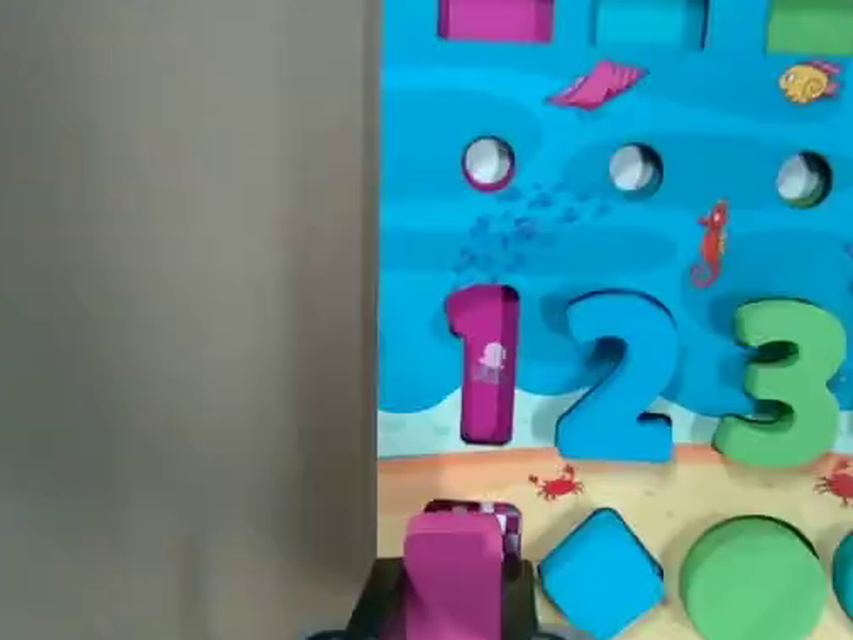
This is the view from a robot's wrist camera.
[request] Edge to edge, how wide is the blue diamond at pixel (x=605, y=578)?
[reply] 28 mm
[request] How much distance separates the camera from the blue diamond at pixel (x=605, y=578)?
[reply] 170 mm
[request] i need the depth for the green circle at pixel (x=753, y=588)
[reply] 169 mm
